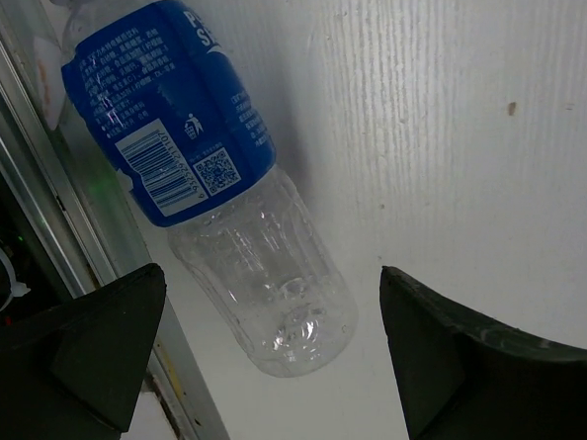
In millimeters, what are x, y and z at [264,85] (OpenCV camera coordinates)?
(-14, -64, 187)

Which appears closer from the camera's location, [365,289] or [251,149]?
[251,149]

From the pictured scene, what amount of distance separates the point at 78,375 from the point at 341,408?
0.250m

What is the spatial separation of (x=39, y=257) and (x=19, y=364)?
18.5 centimetres

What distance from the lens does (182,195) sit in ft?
0.467

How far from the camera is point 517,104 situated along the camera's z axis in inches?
7.75

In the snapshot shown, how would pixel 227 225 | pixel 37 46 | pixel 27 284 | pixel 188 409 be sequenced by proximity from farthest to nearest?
pixel 188 409, pixel 27 284, pixel 37 46, pixel 227 225

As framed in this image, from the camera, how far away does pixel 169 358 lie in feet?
0.873

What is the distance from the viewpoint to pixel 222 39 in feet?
0.583

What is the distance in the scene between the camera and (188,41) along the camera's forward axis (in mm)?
134

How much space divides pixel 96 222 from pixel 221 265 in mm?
99

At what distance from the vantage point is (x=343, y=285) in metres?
0.230

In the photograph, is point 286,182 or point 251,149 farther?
point 286,182

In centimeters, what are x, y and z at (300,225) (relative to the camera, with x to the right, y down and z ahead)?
(0.3, 0.3, 18.1)

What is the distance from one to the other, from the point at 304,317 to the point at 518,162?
0.464ft

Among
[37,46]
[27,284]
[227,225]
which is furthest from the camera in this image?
[27,284]

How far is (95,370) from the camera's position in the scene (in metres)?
0.094

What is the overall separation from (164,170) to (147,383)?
0.202 metres

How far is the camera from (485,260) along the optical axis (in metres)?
0.238

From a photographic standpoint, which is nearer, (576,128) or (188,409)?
(576,128)

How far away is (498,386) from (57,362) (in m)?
0.085

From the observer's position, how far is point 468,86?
0.192 metres

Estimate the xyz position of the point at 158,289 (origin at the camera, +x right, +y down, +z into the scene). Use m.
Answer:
(-0.050, 0.026, 0.142)
